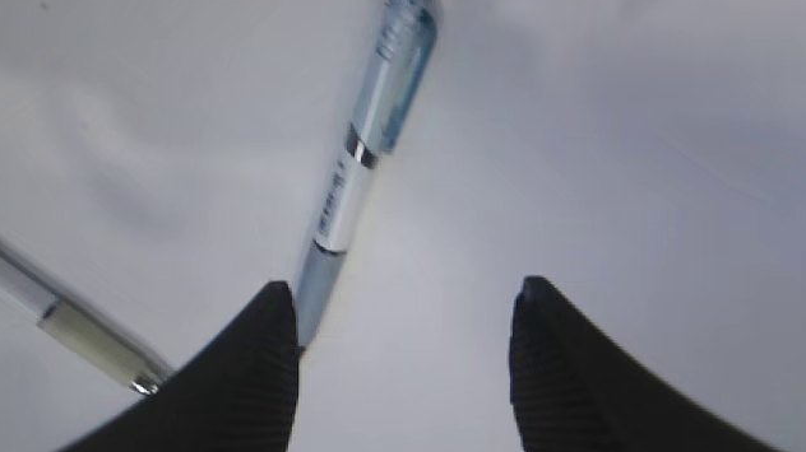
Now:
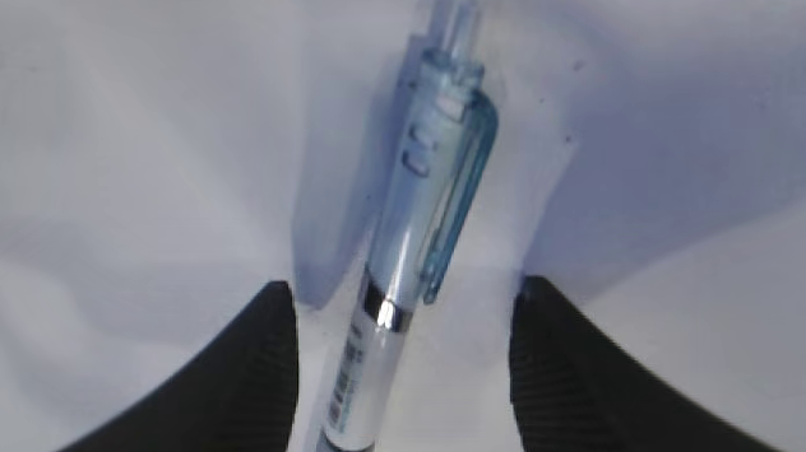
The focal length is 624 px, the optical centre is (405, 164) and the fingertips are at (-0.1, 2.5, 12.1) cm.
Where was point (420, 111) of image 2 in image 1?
[390, 19]
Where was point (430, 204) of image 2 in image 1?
[392, 81]
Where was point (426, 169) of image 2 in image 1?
[391, 57]
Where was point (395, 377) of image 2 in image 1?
[368, 200]
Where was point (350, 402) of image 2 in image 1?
[333, 215]
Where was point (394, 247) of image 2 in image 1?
[367, 105]
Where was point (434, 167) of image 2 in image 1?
[396, 56]
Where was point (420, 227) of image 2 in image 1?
[385, 96]
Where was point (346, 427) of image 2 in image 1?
[330, 232]
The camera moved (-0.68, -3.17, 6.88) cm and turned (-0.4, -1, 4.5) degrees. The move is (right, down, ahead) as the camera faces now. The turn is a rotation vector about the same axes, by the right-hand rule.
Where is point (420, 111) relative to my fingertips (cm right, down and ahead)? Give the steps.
Match in image 1: (390, 19)
Lens distortion: small
Corrected for the turn = (390, 19) rotated by (0.4, 1, -4.5) degrees = (389, 16)
Parallax in y = 16 − 111 = -95 px
Pixels from centre = 16 − 164 = -148 px
Depth = (focal length × move down − pixels from centre × move ahead) ÷ parallax = (624 × (-3.17) − (-148) × 6.88) ÷ (-95) = (-1978.08 − (-1018.24)) ÷ (-95) = -959.84 ÷ (-95) = 10.1 cm
Right of the camera = (x − centre x) × depth ÷ focal length = (420 − 405) × 10.1 ÷ 624 = 0.2 cm
Down from the camera = (y − centre y) × depth ÷ focal length = (111 − 164) × 10.1 ÷ 624 = -0.9 cm
From the fingertips = (right, down, depth) − fingertips = (0.2, -0.9, 10.1) − (-0.1, 2.5, 12.1) = (0.3, -3.4, -2.0) cm
Is that point where the fingertips would close? no
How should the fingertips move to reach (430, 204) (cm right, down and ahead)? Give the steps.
Match in image 1: (392, 81)
Lens distortion: small
Corrected for the turn = (392, 81) rotated by (0.4, 1, -4.5) degrees = (396, 77)
Parallax in y = 77 − 204 = -127 px
Pixels from centre = 77 − 164 = -87 px
Depth = (focal length × move down − pixels from centre × move ahead) ÷ parallax = (624 × (-3.17) − (-87) × 6.88) ÷ (-127) = (-1978.08 − (-598.56)) ÷ (-127) = -1379.52 ÷ (-127) = 10.9 cm
Right of the camera = (x − centre x) × depth ÷ focal length = (430 − 405) × 10.9 ÷ 624 = 0.4 cm
Down from the camera = (y − centre y) × depth ÷ focal length = (204 − 164) × 10.9 ÷ 624 = 0.7 cm
From the fingertips = (right, down, depth) − fingertips = (0.4, 0.7, 10.9) − (-0.1, 2.5, 12.1) = (0.5, -1.8, -1.2) cm
Is that point where the fingertips would close? no
